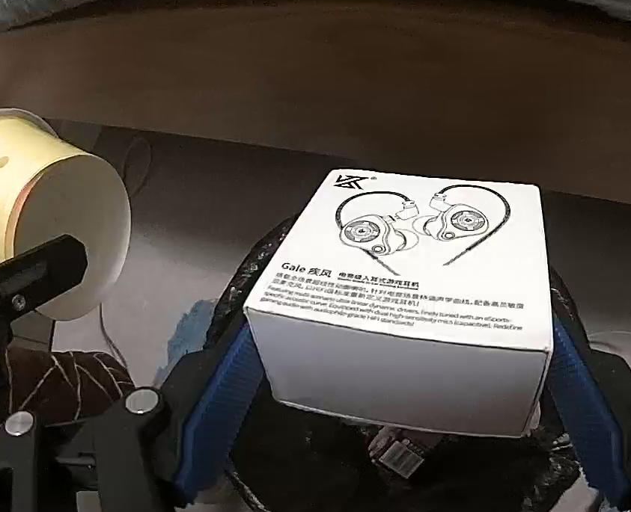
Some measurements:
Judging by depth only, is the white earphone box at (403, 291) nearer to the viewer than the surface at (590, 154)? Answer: yes
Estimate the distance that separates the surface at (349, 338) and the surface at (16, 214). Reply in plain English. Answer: Straight-line distance, the surface at (349, 338) to the surface at (16, 214): 117 mm.
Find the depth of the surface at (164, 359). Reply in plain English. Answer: The estimated depth of the surface at (164, 359) from the camera is 644 mm.
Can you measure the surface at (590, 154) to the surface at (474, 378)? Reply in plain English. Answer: distance from the surface at (590, 154) to the surface at (474, 378) is roughly 216 mm
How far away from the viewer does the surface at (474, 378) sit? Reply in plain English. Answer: From the viewpoint of this photo, the surface at (474, 378) is 97 mm away.
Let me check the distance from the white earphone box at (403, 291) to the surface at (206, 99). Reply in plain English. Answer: Taking depth into account, the white earphone box at (403, 291) and the surface at (206, 99) are 281 mm apart.
